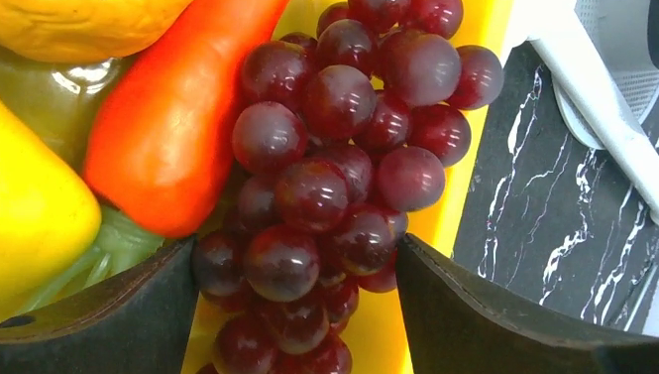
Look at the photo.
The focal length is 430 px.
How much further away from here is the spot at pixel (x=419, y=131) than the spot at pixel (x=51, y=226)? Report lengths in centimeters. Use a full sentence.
Along the viewing axis, the spot at pixel (x=419, y=131) lies beyond the spot at pixel (x=51, y=226) by 3.5 centimeters.
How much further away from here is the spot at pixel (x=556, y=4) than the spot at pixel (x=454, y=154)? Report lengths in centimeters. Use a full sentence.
Along the viewing axis, the spot at pixel (x=556, y=4) lies beyond the spot at pixel (x=454, y=154) by 9.5 centimeters.
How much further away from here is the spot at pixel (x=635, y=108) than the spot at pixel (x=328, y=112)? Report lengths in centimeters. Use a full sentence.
Along the viewing axis, the spot at pixel (x=635, y=108) lies beyond the spot at pixel (x=328, y=112) by 25.3 centimeters.
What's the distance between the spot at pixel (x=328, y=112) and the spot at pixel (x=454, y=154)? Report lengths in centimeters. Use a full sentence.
Going straight from the spot at pixel (x=328, y=112) to the spot at pixel (x=454, y=154) covers 4.4 centimeters.
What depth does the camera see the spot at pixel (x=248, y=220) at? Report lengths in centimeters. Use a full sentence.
Looking through the camera, the spot at pixel (x=248, y=220) is about 12.2 centimeters away.
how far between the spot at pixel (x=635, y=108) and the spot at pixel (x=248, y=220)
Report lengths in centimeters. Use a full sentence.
Measured point to point, the spot at pixel (x=635, y=108) and the spot at pixel (x=248, y=220) are 38.0 centimeters apart.
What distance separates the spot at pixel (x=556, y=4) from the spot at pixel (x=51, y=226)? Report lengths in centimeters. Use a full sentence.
The direct distance between the spot at pixel (x=556, y=4) and the spot at pixel (x=51, y=226) works out to 24.9 centimeters.
